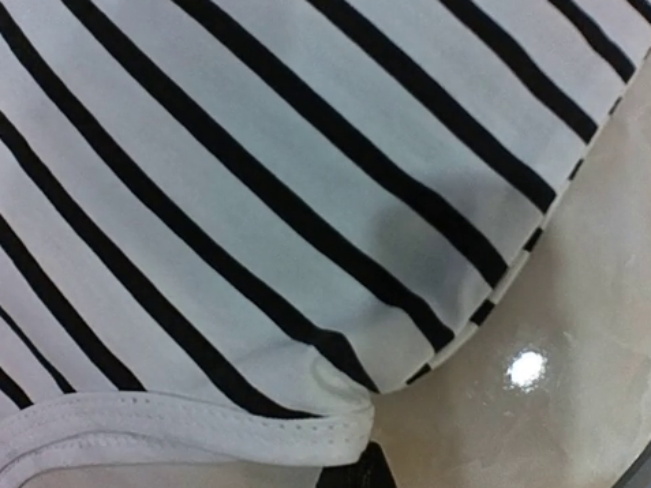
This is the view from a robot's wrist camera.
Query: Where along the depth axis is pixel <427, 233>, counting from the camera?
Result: About 3.6 in.
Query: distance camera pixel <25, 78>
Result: About 3.9 in.
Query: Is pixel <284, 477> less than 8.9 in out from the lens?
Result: Yes.
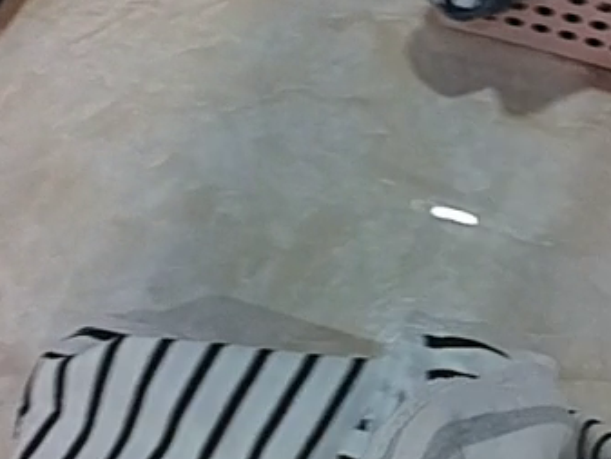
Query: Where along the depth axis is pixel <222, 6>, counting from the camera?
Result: About 14.9 in.
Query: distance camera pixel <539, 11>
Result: About 11.4 in.
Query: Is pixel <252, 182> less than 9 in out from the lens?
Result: No.
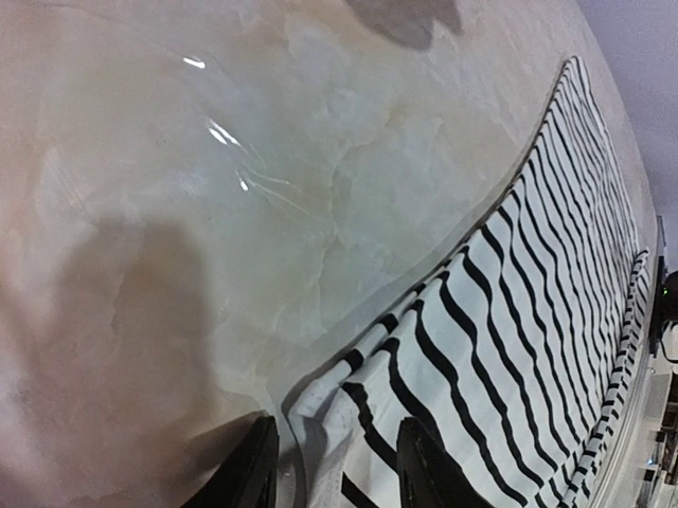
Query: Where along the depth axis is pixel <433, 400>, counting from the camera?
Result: About 5.0 in.
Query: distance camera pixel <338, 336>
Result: About 4.4 in.
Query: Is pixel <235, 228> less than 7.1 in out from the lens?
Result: Yes.
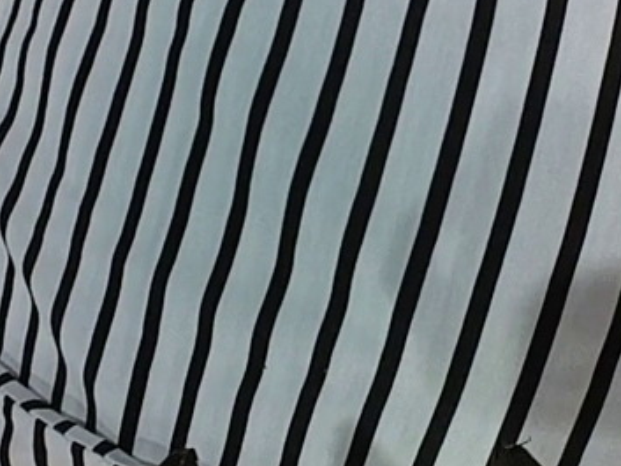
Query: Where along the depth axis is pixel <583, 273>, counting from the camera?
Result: About 5.5 in.
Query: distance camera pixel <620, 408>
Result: About 5.4 in.
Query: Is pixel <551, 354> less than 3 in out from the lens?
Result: No.
